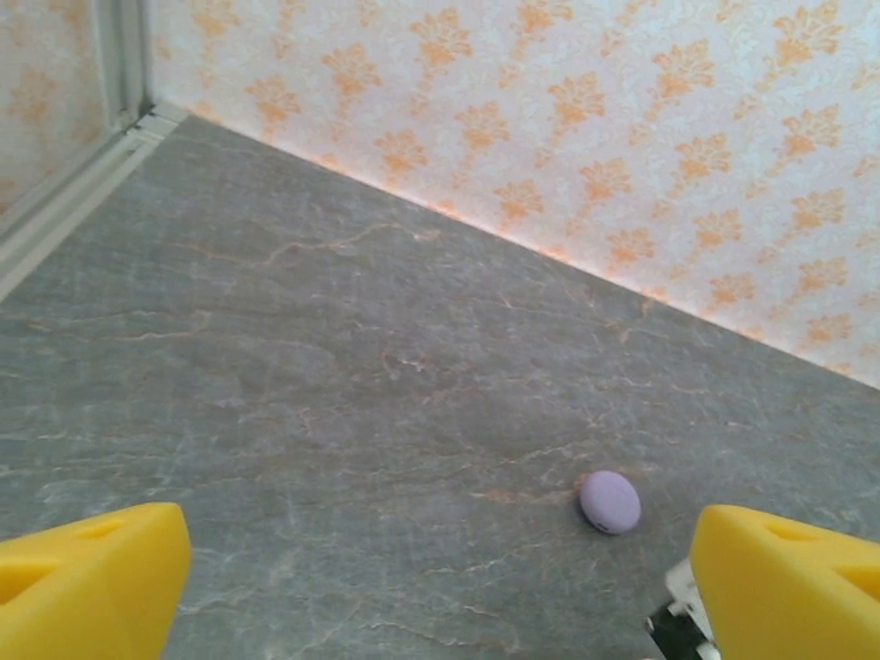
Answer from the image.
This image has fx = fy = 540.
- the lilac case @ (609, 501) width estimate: 5.1 centimeters
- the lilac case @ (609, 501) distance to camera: 41.9 centimeters
